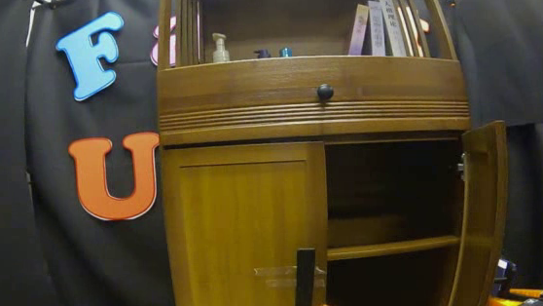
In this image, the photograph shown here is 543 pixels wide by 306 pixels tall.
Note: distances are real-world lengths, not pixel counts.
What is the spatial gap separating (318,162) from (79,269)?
2.810ft

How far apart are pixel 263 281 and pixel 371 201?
1.389 feet

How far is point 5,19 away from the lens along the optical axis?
2.051 ft

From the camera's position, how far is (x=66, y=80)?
0.82 m

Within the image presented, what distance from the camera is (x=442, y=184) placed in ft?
1.89

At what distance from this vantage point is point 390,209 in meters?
0.76

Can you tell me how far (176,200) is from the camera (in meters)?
0.45

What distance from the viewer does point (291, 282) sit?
0.45 meters

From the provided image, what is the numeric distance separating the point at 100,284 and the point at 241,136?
30.69 inches

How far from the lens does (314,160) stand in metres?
0.46

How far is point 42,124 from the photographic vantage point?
30.57 inches

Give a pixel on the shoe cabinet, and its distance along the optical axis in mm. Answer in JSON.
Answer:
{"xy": [314, 105], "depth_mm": 455}

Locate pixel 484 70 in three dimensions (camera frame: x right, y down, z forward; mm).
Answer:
(843, -385, 980)

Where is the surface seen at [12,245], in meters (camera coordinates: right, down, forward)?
(-0.710, 0.273, 0.598)

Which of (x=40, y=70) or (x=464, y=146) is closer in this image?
(x=464, y=146)

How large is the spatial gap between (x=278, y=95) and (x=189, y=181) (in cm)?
19.9

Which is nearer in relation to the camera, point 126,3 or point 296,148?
point 296,148
